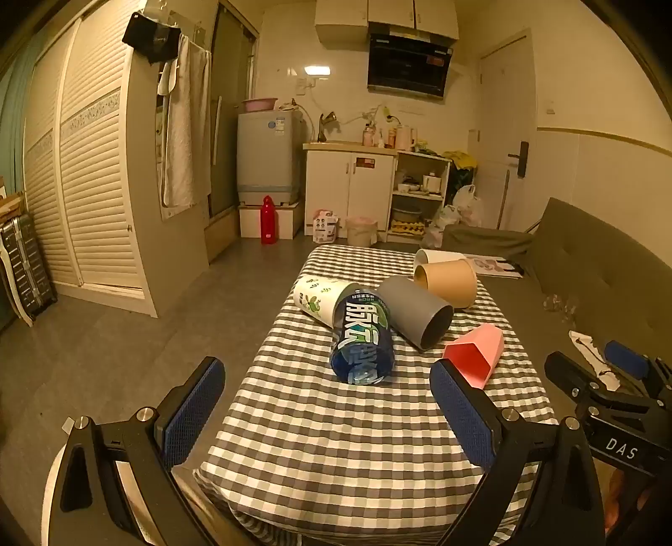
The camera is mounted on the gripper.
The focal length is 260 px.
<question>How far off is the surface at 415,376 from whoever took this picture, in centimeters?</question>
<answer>It's roughly 28.5 cm from the lens.</answer>
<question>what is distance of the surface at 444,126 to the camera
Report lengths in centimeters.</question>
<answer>Roughly 190.9 cm from the viewpoint.</answer>
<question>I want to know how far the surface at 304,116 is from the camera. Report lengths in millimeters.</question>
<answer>Looks like 2029 mm.</answer>
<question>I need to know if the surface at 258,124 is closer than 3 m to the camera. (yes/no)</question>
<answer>Yes.</answer>
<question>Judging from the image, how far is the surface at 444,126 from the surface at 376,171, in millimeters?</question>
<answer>Close to 921 mm.</answer>
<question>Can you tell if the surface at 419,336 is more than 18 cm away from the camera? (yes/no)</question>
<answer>Yes.</answer>
